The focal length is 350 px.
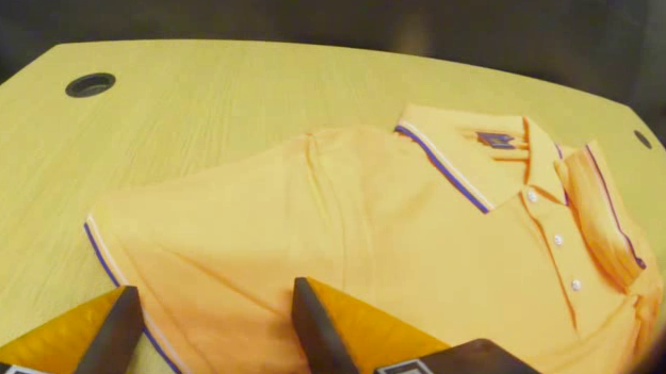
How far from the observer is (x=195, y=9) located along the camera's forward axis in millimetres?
374

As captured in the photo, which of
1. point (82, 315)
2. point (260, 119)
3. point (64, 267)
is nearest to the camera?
point (82, 315)

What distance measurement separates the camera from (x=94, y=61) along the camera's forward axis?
0.312m

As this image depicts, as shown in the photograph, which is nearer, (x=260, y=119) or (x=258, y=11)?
(x=260, y=119)

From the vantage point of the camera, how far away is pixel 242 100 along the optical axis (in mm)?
291

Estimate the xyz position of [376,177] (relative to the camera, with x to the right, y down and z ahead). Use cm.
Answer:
(3.1, -0.7, 24.1)

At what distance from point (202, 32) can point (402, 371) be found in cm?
48.1

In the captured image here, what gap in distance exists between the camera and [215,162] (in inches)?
8.71

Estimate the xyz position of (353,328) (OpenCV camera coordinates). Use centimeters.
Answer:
(1.1, 5.8, 11.5)

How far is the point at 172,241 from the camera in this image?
0.162 meters

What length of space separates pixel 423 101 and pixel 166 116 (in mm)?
263

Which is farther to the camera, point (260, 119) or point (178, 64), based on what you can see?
point (178, 64)

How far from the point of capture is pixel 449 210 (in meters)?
0.228

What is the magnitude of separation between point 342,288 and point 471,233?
0.097 metres

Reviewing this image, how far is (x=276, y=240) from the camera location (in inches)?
7.18

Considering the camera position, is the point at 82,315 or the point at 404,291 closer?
the point at 82,315

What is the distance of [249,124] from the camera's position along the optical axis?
0.264 metres

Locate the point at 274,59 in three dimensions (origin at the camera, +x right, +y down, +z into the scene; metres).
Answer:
(-0.063, -0.171, 0.374)

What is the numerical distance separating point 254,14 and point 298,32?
6.9 centimetres

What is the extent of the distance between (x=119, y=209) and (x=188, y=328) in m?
0.091

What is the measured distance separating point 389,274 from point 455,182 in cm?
10.8

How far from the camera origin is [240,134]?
251 mm

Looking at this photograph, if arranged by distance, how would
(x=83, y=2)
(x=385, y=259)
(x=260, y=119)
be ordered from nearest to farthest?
(x=385, y=259) < (x=260, y=119) < (x=83, y=2)
